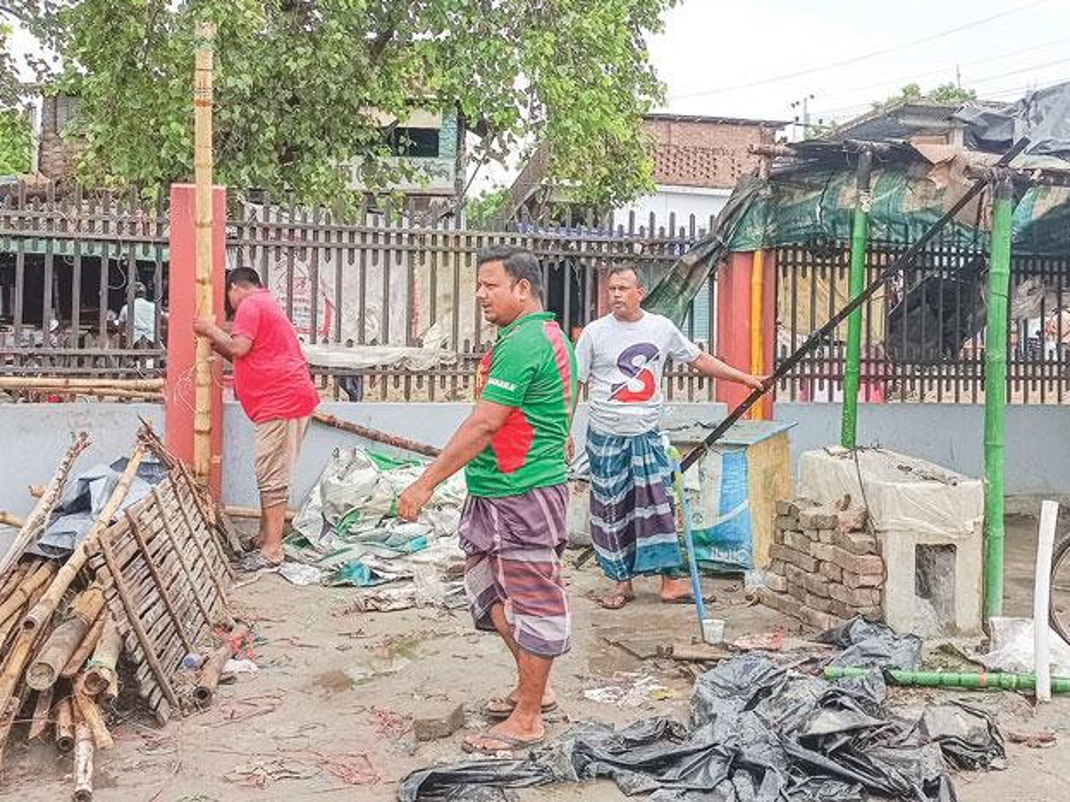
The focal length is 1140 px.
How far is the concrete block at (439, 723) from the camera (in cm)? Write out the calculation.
Edge pixels: (411, 731), (467, 714)
True span ≈ 23.5 cm
Span in pixels = sqrt((467 - 411)^2 + (731 - 714)^2) = 59 px
Depth = focal length * true span / span in pixels = 1140 * 23.5 / 59 = 454.1 cm
